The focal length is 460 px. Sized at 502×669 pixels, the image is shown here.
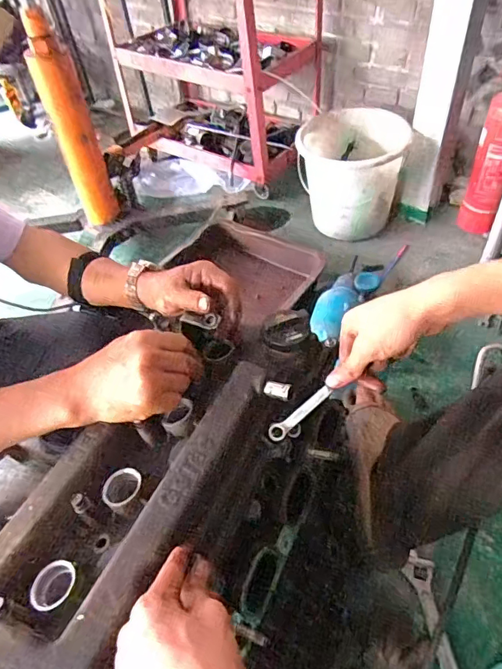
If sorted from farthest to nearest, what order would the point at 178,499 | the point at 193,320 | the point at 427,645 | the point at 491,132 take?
the point at 491,132
the point at 427,645
the point at 193,320
the point at 178,499

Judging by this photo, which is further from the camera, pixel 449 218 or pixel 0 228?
pixel 449 218

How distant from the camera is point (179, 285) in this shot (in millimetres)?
506

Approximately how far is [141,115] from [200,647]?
2517 millimetres

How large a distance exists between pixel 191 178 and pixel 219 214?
0.356m

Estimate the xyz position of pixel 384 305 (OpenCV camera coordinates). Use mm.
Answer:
(120, -26, 415)

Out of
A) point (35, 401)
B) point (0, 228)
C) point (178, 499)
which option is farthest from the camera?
point (0, 228)

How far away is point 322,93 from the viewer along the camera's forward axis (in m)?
1.683

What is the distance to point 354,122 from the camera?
151.0 centimetres

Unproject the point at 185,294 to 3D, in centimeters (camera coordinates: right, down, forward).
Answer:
(-6.8, -4.2, 48.5)

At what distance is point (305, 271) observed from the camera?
4.831 feet

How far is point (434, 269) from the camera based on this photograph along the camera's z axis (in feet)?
4.840

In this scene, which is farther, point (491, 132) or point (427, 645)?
point (491, 132)

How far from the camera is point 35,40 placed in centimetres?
118.2

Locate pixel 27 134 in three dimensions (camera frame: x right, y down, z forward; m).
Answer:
(-1.125, -1.007, 2.354)

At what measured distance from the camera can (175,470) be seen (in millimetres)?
400

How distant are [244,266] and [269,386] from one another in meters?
1.111

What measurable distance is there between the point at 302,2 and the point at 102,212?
3.386 ft

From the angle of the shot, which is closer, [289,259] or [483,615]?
[483,615]

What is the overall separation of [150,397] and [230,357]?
115 millimetres

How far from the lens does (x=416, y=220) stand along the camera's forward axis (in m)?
1.615

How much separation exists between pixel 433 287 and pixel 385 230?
1268 mm

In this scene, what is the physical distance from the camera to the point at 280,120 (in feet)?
6.111
